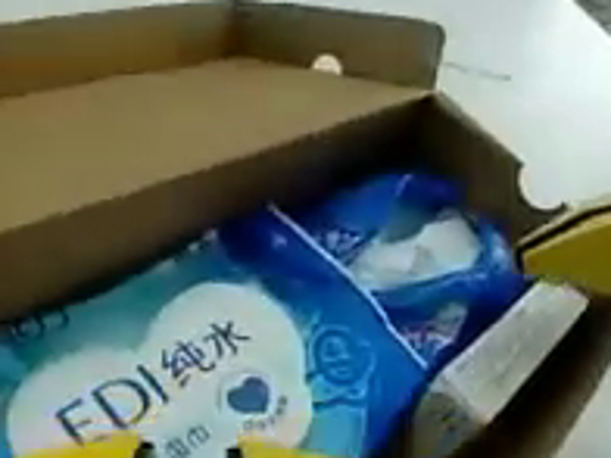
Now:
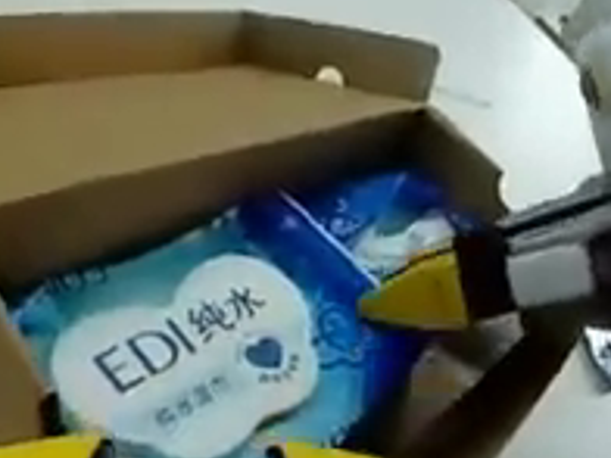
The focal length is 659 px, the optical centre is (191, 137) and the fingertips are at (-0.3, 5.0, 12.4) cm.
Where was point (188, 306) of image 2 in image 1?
[161, 347]
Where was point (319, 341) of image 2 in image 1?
[314, 375]
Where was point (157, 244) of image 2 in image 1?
[126, 277]
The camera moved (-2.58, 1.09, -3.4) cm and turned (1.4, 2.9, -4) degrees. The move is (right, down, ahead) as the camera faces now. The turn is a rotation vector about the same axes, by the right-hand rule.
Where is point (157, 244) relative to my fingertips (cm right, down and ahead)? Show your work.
In image 1: (126, 277)
Lens distortion: small
Corrected for the turn = (126, 277) rotated by (-1.4, -2.9, 4) degrees = (81, 289)
Shift in x = 81 - 157 = -76 px
Pixels from centre = 81 - 191 = -110 px
Depth = (focal length * move right - pixels from centre * move ahead) / shift = (659 * (-2.58) - (-110) * (-3.4)) / (-76) = (-1700.22 - 374) / (-76) = -2074.22 / (-76) = 27.3 cm
Right of the camera = (x - centre x) * depth / focal length = (157 - 191) * 27.3 / 659 = -1.4 cm
Down from the camera = (y - centre y) * depth / focal length = (244 - 137) * 27.3 / 659 = 4.4 cm
Offset = (right, down, depth) - fingertips = (-1.4, 4.4, 27.3) - (-0.3, 5.0, 12.4) = (-1.1, -0.6, 14.9) cm
Between the fingers? no
